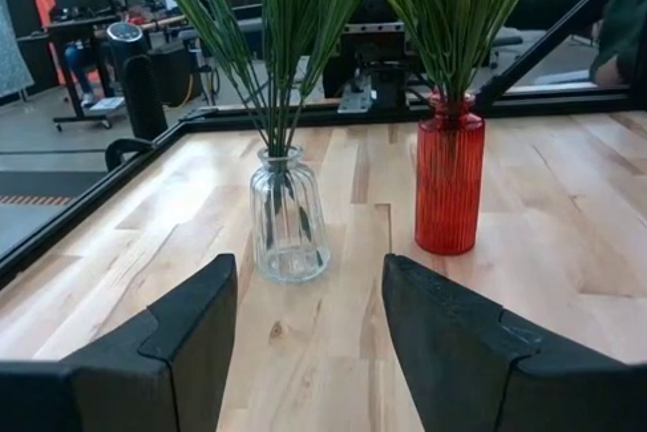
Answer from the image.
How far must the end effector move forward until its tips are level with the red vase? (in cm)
23.7 centimetres.

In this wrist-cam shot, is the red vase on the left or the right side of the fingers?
Right.

